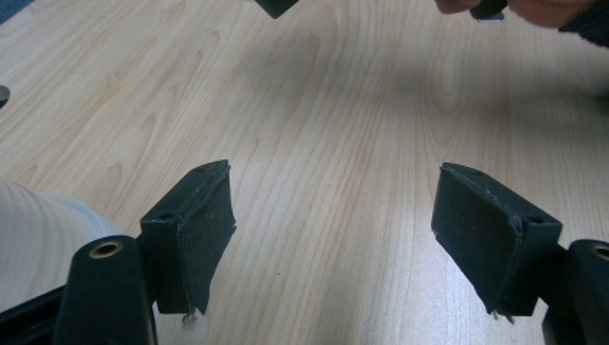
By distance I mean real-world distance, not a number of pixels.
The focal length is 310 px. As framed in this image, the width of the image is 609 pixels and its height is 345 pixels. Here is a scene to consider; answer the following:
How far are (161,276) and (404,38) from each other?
29.0 cm

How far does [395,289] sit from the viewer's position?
6.65 inches

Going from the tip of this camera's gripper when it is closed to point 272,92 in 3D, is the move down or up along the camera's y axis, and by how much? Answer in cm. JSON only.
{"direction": "up", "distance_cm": 7.4}

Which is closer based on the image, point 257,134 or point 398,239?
point 398,239

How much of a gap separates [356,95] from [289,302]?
16.3 centimetres

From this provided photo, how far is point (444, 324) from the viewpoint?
0.519 ft

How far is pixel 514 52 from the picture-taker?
0.267 m

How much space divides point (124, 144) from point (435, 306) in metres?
0.241

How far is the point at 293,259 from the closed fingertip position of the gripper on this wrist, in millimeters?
82

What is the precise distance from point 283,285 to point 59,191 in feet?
0.576

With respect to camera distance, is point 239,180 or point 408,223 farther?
point 239,180

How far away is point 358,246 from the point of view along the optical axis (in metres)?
0.183

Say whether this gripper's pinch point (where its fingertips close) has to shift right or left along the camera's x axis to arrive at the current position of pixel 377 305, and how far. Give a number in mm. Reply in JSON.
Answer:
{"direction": "right", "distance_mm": 29}

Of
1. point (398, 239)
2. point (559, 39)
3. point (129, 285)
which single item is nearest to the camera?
point (129, 285)

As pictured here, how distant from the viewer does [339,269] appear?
17.7cm

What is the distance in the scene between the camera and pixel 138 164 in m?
0.228

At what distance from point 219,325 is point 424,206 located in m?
0.138

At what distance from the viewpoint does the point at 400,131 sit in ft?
0.747

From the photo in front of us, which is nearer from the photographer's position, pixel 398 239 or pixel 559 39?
pixel 398 239

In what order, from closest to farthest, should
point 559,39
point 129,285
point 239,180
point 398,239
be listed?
point 129,285
point 398,239
point 239,180
point 559,39

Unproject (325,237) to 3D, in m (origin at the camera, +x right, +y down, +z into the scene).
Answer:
(0.012, 0.039, 0.188)

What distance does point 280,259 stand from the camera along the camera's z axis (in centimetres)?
18.2

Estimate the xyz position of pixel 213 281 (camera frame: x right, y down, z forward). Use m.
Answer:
(-0.052, 0.062, 0.178)

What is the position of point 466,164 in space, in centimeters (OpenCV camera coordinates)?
(10.9, -0.6, 20.9)

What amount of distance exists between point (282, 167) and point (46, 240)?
15.5 cm

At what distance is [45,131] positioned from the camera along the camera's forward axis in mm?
254

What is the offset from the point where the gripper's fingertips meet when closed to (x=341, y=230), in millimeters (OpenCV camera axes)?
(13, 28, 76)
